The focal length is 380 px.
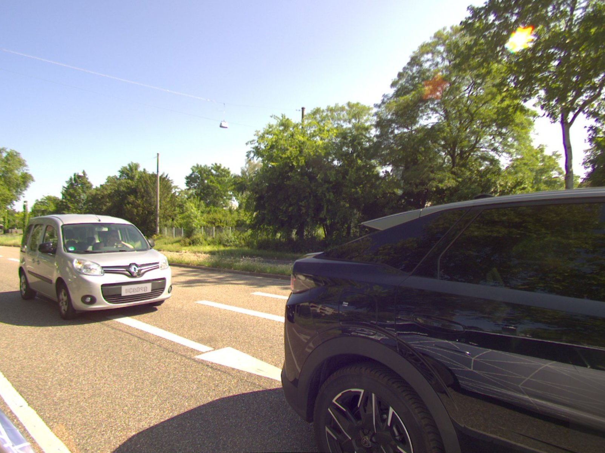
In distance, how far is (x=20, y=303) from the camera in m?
7.47

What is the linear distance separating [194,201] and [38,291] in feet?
161

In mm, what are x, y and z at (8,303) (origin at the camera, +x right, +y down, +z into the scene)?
(-6010, 1534, 7515)

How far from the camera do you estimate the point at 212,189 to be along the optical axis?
216 ft

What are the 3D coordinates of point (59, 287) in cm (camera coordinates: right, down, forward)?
(-405, 100, 617)

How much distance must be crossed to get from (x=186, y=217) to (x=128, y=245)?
3449cm

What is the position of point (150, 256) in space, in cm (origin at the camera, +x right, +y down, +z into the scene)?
(-281, 54, 689)

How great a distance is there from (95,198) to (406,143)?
53886 mm

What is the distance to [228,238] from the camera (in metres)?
33.9

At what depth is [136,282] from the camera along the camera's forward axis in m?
6.36

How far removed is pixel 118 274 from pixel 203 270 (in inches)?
292

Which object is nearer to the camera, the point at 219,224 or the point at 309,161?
the point at 309,161

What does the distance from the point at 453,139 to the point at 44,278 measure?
19.0 m

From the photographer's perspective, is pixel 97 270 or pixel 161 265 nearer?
pixel 97 270

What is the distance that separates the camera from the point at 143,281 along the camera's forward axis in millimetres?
6485

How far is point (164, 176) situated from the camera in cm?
5394

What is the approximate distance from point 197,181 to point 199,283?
54051 millimetres

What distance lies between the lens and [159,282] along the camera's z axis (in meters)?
6.55

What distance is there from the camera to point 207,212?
182 ft

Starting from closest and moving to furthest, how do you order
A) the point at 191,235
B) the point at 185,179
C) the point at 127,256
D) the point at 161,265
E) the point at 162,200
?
1. the point at 127,256
2. the point at 161,265
3. the point at 191,235
4. the point at 162,200
5. the point at 185,179

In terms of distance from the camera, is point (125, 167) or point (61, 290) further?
point (125, 167)

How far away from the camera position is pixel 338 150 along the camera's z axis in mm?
21399

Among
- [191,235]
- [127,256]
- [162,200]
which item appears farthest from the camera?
[162,200]
